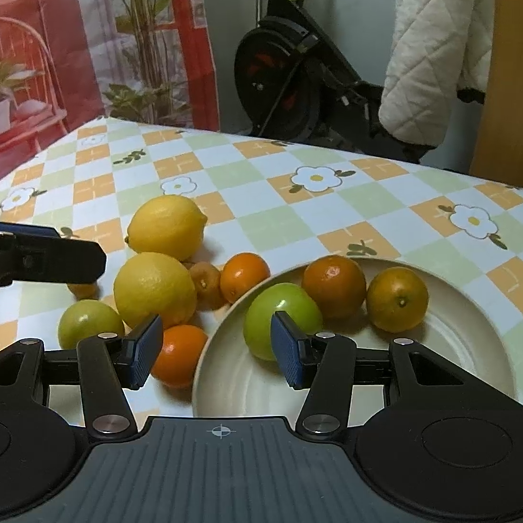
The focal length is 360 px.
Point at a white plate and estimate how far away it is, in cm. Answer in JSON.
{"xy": [234, 383], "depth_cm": 20.6}
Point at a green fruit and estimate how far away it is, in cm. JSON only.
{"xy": [88, 319], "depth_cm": 22.0}
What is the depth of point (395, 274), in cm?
20.7
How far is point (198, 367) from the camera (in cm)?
19.7
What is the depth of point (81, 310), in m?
0.223
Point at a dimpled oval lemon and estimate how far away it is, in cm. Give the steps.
Pixel: (168, 223)
Edge pixels: (132, 219), (203, 232)
Span in the image = sqrt((203 - 132)^2 + (232 - 219)^2) = 72 px
Real span: about 5.9 cm
Depth = focal length * real span / span in the image = 360 * 5.9 / 72 = 29.5 cm
